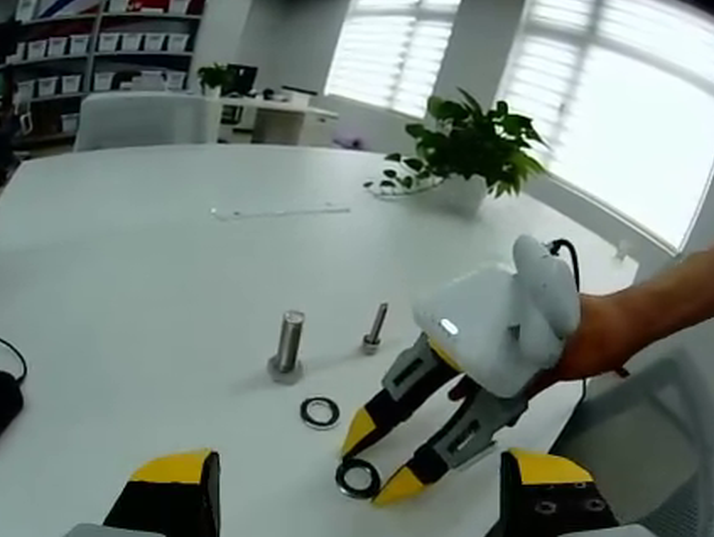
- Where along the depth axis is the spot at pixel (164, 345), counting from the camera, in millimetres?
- 307 mm
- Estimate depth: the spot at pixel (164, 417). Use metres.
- 0.240 m
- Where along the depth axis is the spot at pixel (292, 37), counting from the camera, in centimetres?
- 436.6 cm
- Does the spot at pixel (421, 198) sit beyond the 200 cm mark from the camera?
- nope
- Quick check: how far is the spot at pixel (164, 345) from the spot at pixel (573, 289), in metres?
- 0.337 m
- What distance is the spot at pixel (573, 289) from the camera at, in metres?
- 0.144 m
